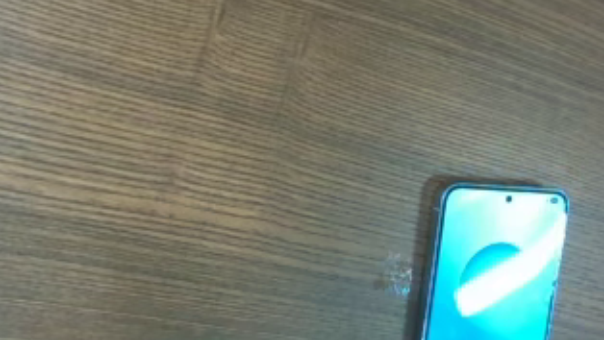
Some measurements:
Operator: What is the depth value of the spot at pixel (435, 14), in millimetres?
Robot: 272 mm
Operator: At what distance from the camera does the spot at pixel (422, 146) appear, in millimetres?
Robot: 278 mm
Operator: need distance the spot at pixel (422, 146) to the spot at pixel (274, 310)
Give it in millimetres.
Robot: 96 mm
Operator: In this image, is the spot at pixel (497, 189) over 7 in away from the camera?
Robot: Yep
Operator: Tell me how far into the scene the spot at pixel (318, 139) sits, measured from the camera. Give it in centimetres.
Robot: 26.0 cm
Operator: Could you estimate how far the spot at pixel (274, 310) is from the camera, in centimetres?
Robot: 26.2 cm
